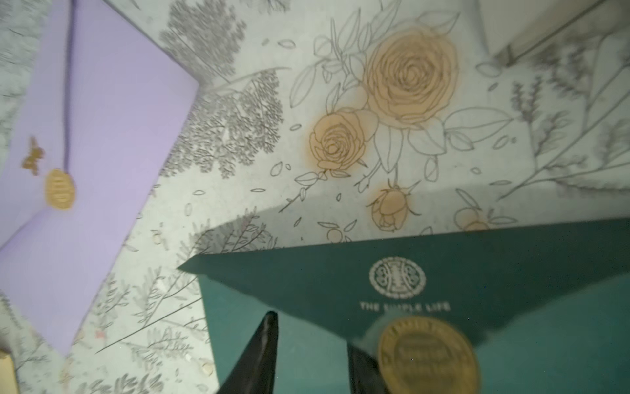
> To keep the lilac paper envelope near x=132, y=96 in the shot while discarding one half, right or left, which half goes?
Right
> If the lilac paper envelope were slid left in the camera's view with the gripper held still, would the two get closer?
No
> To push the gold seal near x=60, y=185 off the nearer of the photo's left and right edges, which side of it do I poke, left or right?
Right
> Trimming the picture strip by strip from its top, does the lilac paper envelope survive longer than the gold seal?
No
